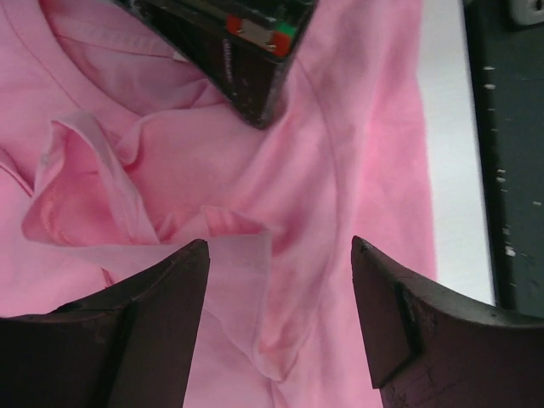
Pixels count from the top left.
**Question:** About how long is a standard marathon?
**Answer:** A standard marathon is about 42.2 kilometres, or 26.2 miles, long.

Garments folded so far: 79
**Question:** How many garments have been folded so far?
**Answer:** 79 garments

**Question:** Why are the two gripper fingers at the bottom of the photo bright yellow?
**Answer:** The two gripper fingers aren't bright yellow; they are black.

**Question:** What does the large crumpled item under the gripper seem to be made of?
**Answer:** Soft fabric

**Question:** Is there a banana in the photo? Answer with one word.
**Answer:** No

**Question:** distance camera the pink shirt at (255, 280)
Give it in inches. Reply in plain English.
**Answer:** By my estimate, the pink shirt at (255, 280) is 7.8 inches from the camera.

